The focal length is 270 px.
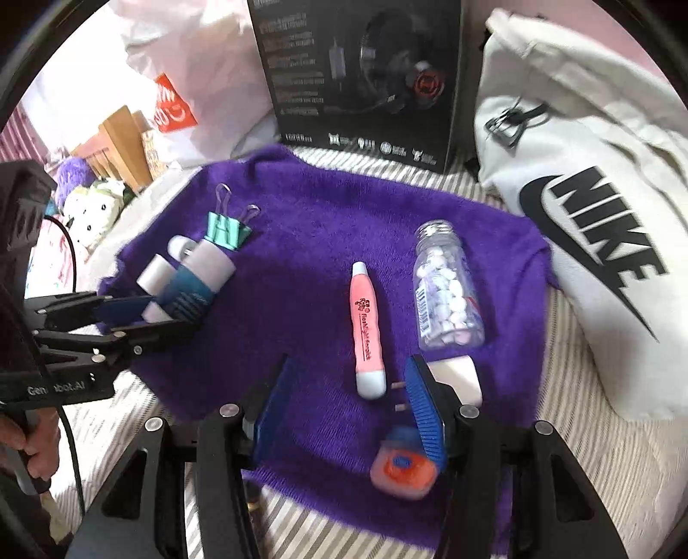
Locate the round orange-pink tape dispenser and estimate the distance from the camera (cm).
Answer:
(402, 471), 10.4 cm

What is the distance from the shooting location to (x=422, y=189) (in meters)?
0.180

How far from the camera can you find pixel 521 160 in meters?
0.153

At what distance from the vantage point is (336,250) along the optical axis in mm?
198

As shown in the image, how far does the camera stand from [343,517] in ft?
0.305

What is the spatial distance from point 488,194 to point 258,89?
285 millimetres

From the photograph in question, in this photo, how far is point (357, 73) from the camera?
0.603 feet

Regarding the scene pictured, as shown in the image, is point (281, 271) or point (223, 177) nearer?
point (281, 271)

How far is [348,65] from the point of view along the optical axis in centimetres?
17.9

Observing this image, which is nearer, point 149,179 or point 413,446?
point 413,446

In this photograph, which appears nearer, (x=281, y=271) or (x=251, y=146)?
(x=281, y=271)

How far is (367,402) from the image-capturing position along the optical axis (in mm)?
142

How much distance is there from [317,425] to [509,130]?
0.826 ft

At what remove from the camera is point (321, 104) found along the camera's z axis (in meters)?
0.230

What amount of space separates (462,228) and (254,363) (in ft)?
0.562

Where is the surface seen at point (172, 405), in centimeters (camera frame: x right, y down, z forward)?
(-11.2, 7.1, 12.8)

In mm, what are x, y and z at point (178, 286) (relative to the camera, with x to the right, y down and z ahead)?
(-117, -4, 154)

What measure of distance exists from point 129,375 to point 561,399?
0.339 metres
